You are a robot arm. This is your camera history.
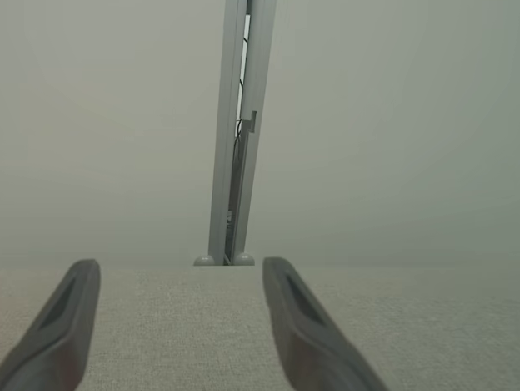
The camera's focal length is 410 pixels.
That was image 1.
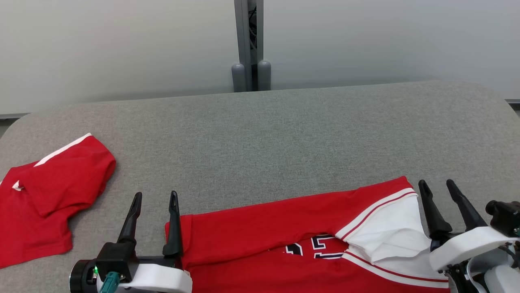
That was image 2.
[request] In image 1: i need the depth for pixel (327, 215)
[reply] Pixel (327, 215) sits about 775 millimeters away.
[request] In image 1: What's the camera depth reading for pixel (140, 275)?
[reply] Around 414 millimeters.
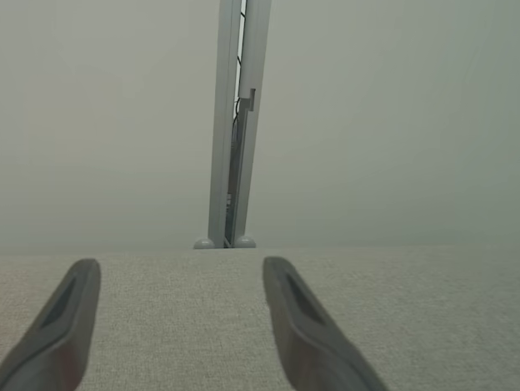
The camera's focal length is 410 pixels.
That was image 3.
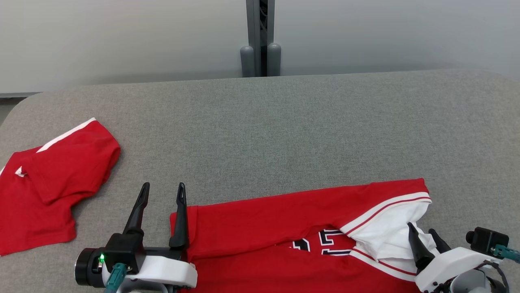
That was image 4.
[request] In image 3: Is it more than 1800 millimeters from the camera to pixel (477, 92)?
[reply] No
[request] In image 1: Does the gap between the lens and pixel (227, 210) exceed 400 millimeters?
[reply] Yes
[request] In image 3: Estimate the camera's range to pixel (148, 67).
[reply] It's about 611 millimeters away.
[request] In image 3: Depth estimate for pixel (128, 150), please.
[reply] Somewhere near 645 millimeters.
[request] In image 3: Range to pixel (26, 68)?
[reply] I'd say 569 millimeters.
